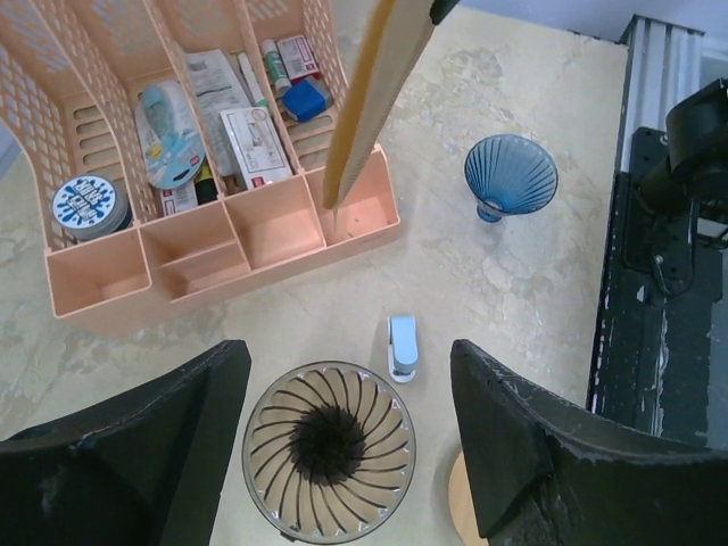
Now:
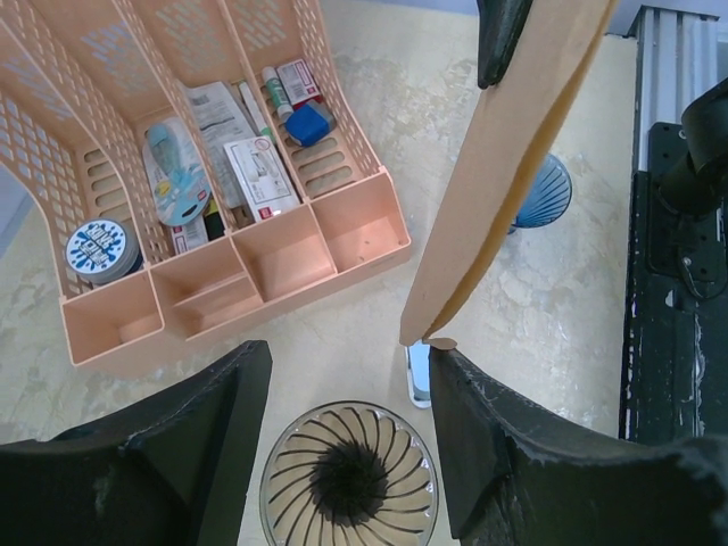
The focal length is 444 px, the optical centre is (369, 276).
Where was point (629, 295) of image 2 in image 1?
[604, 288]
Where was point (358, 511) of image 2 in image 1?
[336, 471]
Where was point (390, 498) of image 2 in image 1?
[368, 459]
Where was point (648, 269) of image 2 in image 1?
[623, 264]
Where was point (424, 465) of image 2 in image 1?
[404, 427]
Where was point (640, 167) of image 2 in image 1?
[622, 168]
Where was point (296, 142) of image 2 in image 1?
[292, 117]
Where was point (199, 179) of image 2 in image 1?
[192, 144]
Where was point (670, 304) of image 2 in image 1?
[641, 299]
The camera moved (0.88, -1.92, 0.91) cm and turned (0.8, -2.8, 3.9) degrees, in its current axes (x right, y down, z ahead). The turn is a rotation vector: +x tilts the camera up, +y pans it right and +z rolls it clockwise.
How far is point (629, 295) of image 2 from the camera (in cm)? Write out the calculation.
Same point in image 1: (604, 288)
Lens distortion: small
Corrected for the turn = (604, 288) rotated by (-0.8, 2.8, -3.9) degrees = (633, 277)
Parallax in y = 277 - 295 = -18 px
Pixels from centre = 277 - 276 = 1 px
Depth = (focal length · move down - pixels from centre · move ahead) / parallax = (444 · (-1.92) - 1 · 0.91) / (-18) = (-852.48 - 0.91) / (-18) = -853.39 / (-18) = 47.4 cm
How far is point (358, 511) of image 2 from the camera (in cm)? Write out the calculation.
Same point in image 1: (336, 471)
Lens distortion: small
Corrected for the turn = (336, 471) rotated by (-0.8, 2.8, -3.9) degrees = (371, 479)
Parallax in y = 479 - 511 = -32 px
Pixels from centre = 479 - 276 = 203 px
Depth = (focal length · move down - pixels from centre · move ahead) / parallax = (444 · (-1.92) - 203 · 0.91) / (-32) = (-852.48 - 184.73) / (-32) = -1037.21 / (-32) = 32.4 cm
